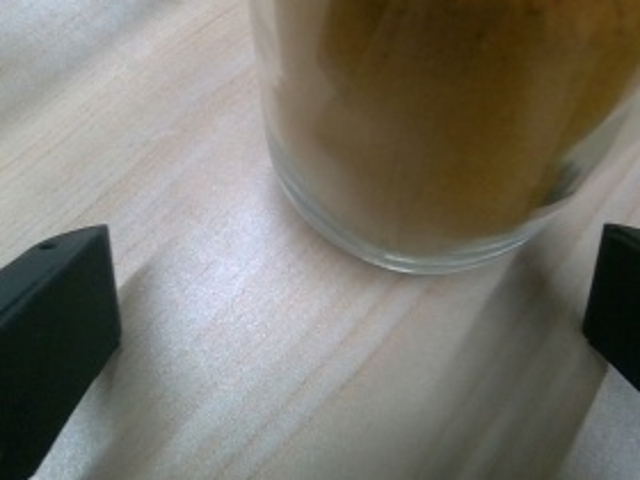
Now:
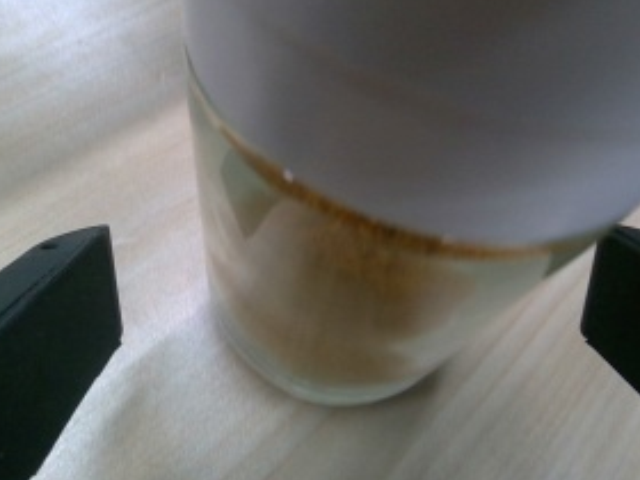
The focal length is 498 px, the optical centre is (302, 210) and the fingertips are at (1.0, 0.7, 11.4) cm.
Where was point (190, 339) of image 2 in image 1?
[257, 227]
